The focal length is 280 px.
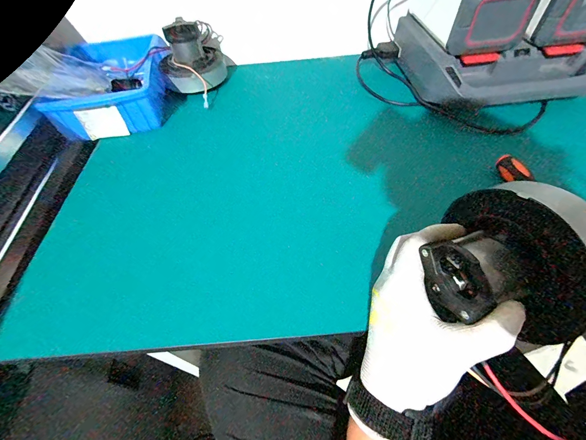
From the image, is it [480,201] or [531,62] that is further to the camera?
[531,62]

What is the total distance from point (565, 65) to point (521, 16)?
13.8 centimetres

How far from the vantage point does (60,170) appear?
493mm

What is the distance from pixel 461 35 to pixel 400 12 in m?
0.22

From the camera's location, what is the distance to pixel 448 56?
45.3 centimetres

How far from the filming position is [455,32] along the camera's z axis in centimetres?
43.1

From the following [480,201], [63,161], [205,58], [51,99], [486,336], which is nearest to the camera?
[486,336]

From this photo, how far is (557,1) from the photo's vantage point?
0.41 metres

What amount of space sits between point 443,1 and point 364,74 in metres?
0.17

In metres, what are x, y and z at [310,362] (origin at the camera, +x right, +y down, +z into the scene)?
(0.023, 0.185, 0.368)

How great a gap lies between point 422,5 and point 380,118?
0.21m

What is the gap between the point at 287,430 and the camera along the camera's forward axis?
320 millimetres

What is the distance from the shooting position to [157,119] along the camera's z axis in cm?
50.0

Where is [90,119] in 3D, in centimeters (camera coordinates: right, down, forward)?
(-33.6, -16.8, 47.0)

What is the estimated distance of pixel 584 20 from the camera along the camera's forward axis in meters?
0.42

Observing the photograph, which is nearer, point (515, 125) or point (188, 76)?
point (515, 125)

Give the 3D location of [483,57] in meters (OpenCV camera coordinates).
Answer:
(0.300, -0.256, 0.446)

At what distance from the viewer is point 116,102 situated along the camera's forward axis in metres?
0.46

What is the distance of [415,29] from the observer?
52.0 cm

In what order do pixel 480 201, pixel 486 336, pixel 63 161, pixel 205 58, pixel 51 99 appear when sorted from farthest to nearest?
pixel 205 58, pixel 63 161, pixel 51 99, pixel 480 201, pixel 486 336

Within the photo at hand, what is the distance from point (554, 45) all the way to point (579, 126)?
5.34 inches

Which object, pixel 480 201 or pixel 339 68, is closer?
pixel 480 201

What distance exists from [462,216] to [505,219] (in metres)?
0.03
